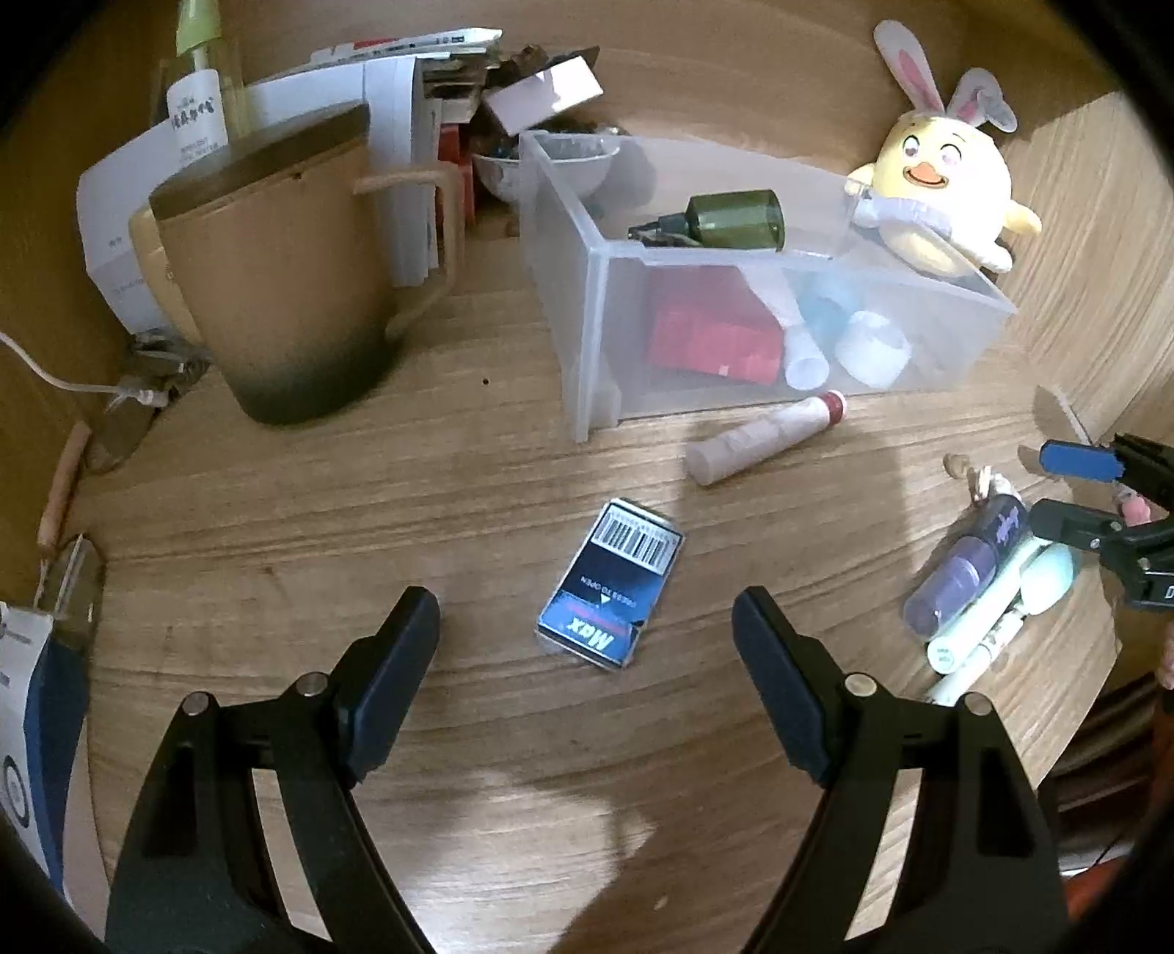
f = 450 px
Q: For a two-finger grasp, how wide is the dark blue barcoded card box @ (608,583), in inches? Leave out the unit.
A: 1.1
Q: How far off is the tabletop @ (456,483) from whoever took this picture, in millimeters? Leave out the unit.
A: 152
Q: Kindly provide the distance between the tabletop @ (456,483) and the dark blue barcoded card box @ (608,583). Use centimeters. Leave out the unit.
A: 6.4
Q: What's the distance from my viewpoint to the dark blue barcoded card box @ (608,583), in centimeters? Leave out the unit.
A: 12.7
